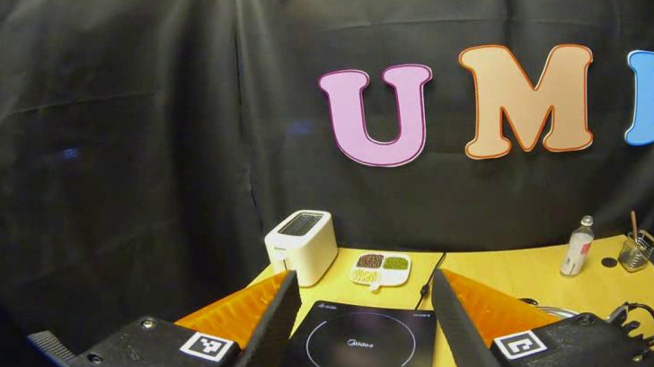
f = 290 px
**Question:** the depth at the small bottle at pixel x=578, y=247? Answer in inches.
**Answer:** 18.0 inches

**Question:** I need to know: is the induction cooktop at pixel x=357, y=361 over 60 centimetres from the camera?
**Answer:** No

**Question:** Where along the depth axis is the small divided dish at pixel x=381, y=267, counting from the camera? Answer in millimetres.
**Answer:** 753 millimetres

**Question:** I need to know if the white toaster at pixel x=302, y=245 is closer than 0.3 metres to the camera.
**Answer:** No

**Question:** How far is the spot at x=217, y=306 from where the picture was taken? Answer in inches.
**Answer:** 4.6 inches

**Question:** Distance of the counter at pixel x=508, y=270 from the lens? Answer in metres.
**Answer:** 0.614 metres

